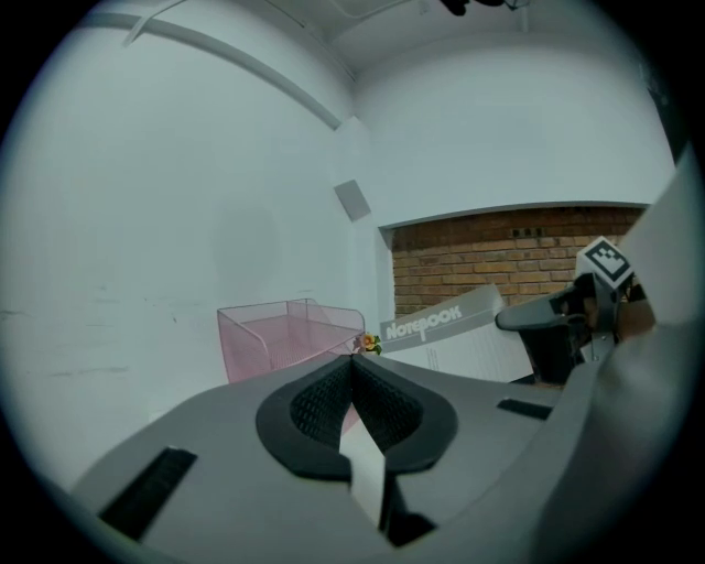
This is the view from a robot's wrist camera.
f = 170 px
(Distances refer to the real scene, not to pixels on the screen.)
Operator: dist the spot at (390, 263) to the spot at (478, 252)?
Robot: Straight line: 51.0 cm.
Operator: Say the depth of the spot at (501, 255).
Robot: The camera is 67.5 cm from the spot at (501, 255).
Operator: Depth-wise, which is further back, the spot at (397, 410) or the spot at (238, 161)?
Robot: My answer is the spot at (238, 161).
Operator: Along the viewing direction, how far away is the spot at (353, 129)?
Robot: Close to 79.8 cm.
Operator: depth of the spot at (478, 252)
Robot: Around 74.7 cm.
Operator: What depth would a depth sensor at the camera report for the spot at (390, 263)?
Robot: It's 102.0 cm away.
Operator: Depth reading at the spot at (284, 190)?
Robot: 60.8 cm, roughly.
